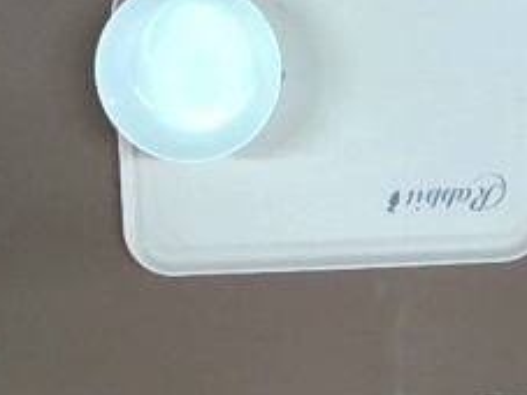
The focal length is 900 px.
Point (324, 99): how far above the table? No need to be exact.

0 cm

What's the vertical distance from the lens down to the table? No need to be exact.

63 cm

